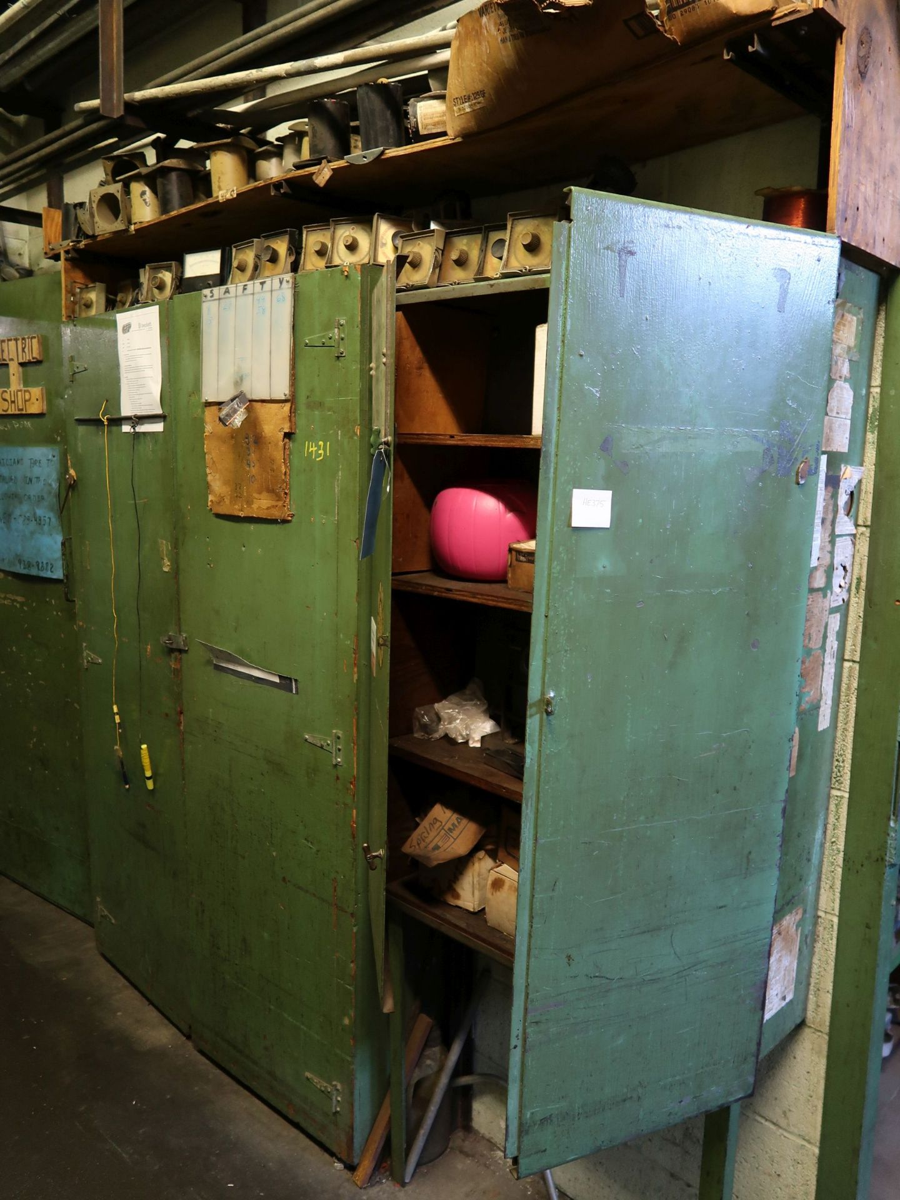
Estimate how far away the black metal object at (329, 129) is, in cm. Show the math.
Edge pixels: (329, 98), (329, 161)
Actual size ~ 14.6 cm
Size in pixels = 161 - 98 = 63 px
Focal length ~ 910 px
Depth = focal length * actual size / size in pixels = 910 * 14.6 / 63 = 210.9 cm
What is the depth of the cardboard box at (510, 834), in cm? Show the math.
Edge pixels: (511, 805), (507, 865)
Actual size ~ 13.2 cm
Size in pixels = sqrt((511 - 507)**2 + (865 - 805)**2) = 60 px
Depth = focal length * actual size / size in pixels = 910 * 13.2 / 60 = 200.2 cm
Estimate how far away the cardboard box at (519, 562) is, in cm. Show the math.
Edge pixels: (524, 540), (520, 590)
Actual size ~ 9.7 cm
Size in pixels = sqrt((524 - 520)**2 + (590 - 540)**2) = 50 px
Depth = focal length * actual size / size in pixels = 910 * 9.7 / 50 = 176.5 cm
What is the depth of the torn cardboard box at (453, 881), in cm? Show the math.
Edge pixels: (418, 878), (488, 878)
Actual size ~ 15.5 cm
Size in pixels = 488 - 418 = 70 px
Depth = focal length * actual size / size in pixels = 910 * 15.5 / 70 = 201.5 cm
